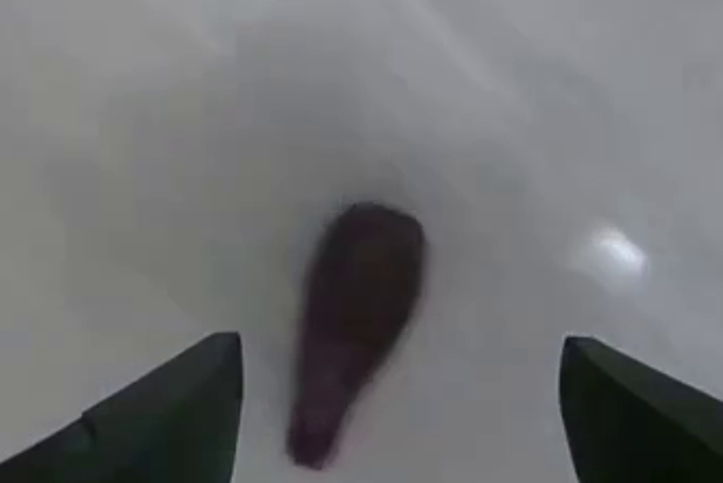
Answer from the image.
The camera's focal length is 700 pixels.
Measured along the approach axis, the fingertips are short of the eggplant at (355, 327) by 2.6 cm.
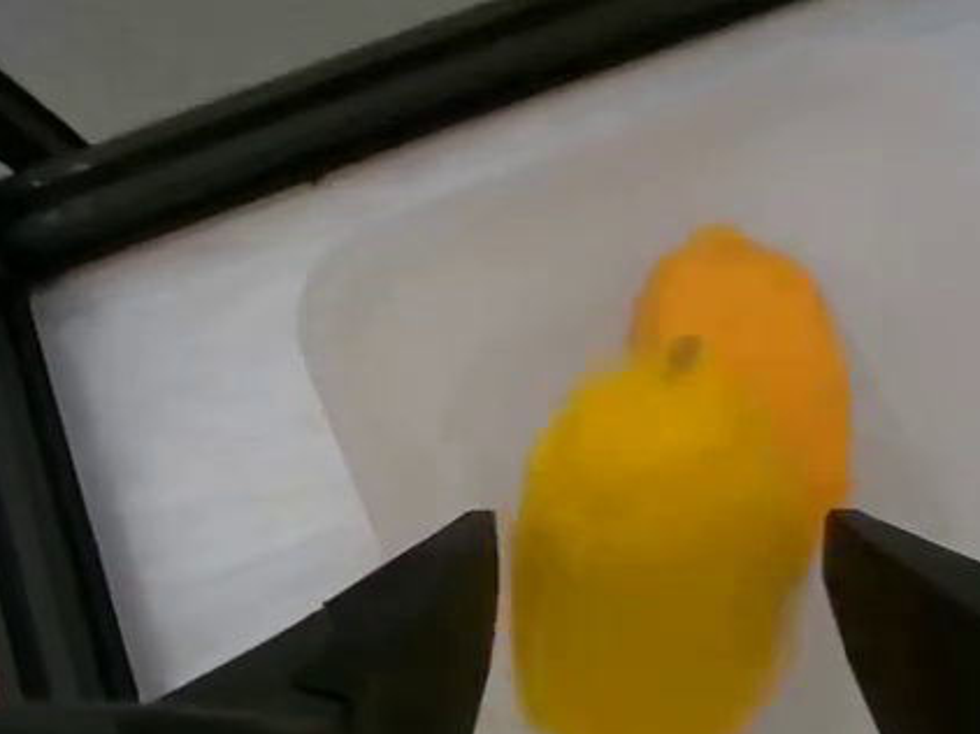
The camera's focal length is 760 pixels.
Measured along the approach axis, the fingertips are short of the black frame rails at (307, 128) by 11.8 cm.
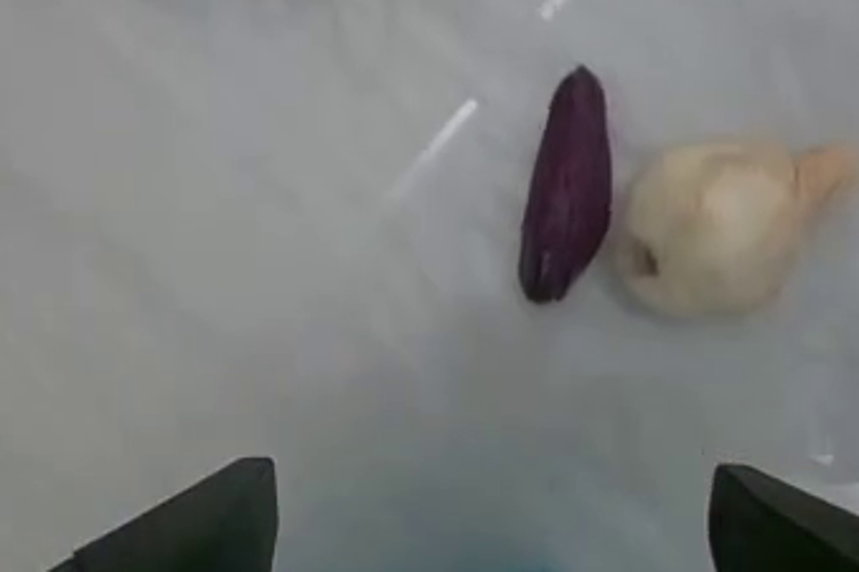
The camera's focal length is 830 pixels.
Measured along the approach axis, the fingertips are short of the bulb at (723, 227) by 7.3 cm.
